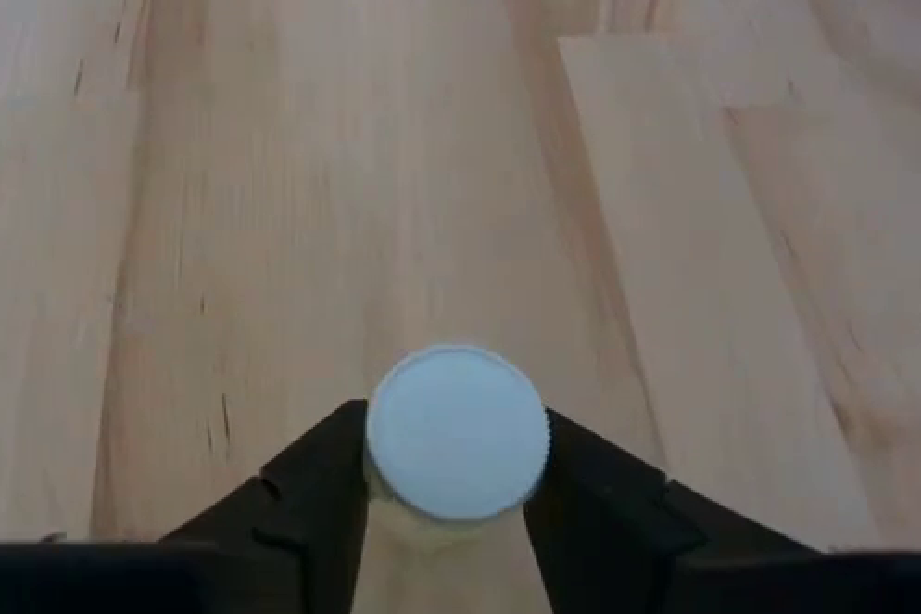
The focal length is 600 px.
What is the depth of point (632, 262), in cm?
16.9
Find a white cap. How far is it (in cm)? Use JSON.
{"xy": [456, 431], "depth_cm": 8.5}
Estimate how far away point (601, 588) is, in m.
0.072
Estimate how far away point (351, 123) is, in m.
0.187
